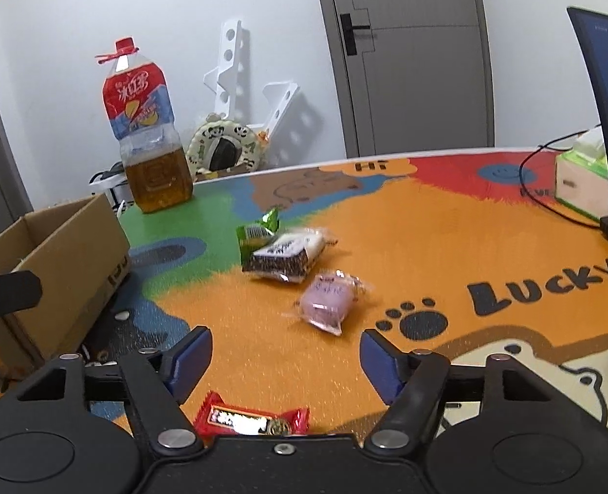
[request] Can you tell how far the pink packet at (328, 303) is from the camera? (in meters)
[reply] The depth is 0.255 m.
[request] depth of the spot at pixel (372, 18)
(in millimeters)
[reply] It's about 1575 mm away.
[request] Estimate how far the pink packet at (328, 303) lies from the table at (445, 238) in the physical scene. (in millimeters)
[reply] Around 163 mm.
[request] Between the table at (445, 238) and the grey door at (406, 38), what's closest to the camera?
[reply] Should be the table.
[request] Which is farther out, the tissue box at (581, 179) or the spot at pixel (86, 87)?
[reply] the spot at pixel (86, 87)
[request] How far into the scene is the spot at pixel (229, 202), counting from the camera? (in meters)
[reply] Somewhere near 0.537 m.
